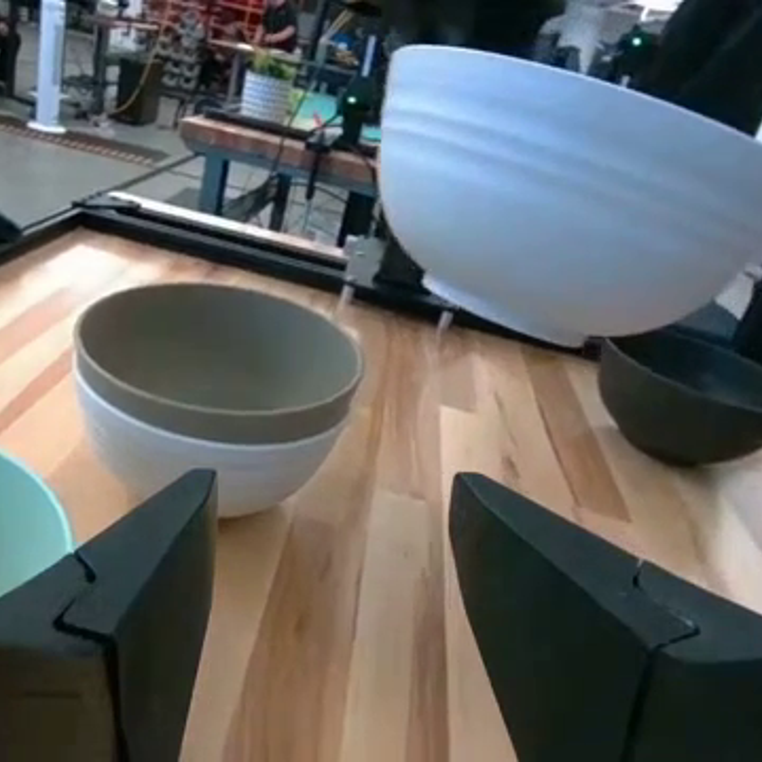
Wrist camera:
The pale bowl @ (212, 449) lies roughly 205 mm from the fingertips.
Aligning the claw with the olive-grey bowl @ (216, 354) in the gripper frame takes 53 mm to the left and 71 mm down.
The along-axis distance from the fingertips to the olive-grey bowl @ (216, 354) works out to 310 mm.
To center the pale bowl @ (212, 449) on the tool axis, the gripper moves 43 mm to the left and 77 mm down.
